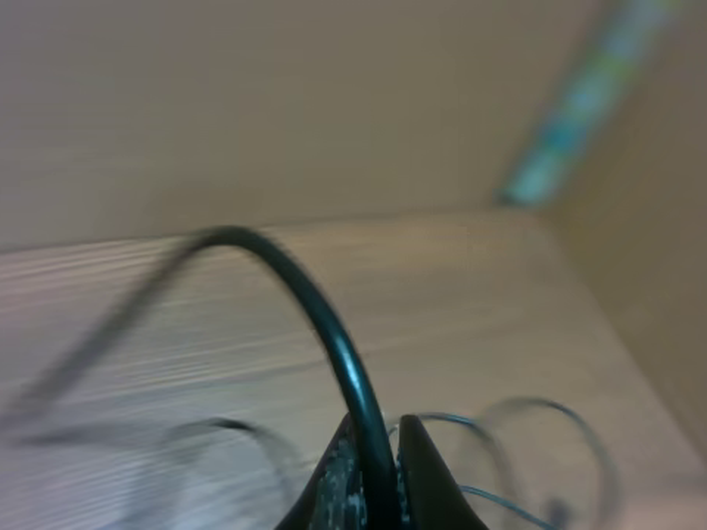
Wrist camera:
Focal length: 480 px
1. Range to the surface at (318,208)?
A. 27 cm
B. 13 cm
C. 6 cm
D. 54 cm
D
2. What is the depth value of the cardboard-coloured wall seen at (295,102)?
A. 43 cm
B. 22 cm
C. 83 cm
A
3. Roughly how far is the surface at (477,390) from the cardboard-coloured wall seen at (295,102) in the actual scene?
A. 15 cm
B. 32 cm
B
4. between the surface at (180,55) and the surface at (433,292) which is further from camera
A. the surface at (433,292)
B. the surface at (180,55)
A
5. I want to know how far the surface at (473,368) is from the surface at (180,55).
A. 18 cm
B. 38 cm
B
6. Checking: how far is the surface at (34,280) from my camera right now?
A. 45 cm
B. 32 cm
A
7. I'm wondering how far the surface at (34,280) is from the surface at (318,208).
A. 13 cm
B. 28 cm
B
